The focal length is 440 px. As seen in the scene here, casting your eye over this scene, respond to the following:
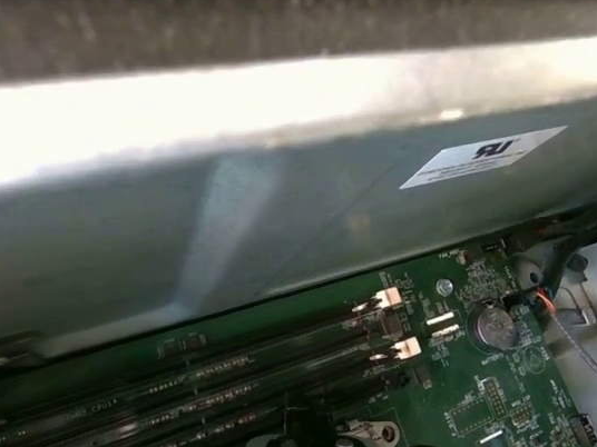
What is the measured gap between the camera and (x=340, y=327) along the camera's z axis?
7.02 inches

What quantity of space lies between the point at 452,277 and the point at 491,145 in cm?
13.5

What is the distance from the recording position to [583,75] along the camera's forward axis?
0.035m

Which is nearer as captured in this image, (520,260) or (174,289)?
(174,289)

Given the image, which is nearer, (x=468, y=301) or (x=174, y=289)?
(x=174, y=289)

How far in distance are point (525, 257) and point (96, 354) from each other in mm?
220

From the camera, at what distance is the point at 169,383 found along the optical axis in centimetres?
15.2

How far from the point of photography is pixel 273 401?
0.524 ft

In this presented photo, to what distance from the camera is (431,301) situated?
19.9 cm

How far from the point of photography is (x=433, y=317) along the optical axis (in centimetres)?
19.6

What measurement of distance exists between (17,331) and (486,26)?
127 millimetres

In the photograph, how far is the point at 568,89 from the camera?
0.112ft

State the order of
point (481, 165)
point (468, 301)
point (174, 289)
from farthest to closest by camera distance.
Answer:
point (468, 301), point (174, 289), point (481, 165)

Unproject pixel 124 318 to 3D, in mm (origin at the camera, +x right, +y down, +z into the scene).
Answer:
(-53, 29, 131)

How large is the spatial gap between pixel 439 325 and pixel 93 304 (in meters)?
0.147

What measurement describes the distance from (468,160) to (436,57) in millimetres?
63

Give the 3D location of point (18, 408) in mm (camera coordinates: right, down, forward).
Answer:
(-91, 60, 135)

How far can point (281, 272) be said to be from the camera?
0.132 meters

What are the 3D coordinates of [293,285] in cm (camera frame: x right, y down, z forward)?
(-0.2, 2.4, 16.8)

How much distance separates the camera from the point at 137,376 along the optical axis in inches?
5.89

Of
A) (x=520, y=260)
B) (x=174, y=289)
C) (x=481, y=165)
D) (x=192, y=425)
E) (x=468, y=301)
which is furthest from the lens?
(x=520, y=260)

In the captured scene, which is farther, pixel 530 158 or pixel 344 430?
pixel 344 430
